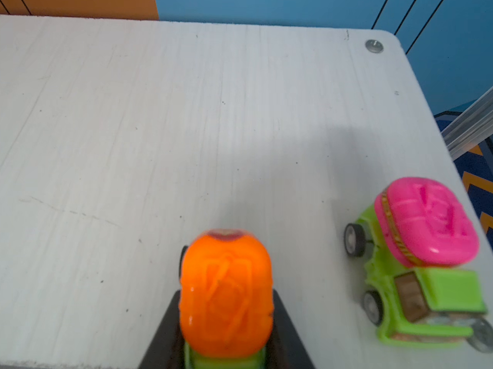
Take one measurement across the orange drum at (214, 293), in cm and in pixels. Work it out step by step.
Real size ≈ 2.5 cm
Opposite edges: (181, 293), (272, 293)
Apparent size = 272 - 181 = 91 px
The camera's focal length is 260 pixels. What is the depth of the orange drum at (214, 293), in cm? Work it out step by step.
Distance from the camera = focal length × real size / apparent size = 260 × 2.5 / 91 = 7.1 cm
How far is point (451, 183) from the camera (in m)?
0.131
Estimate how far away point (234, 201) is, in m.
0.126
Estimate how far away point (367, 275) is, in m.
0.100
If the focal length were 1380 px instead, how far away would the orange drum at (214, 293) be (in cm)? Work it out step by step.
Distance from the camera = focal length × real size / apparent size = 1380 × 2.5 / 91 = 37.9 cm
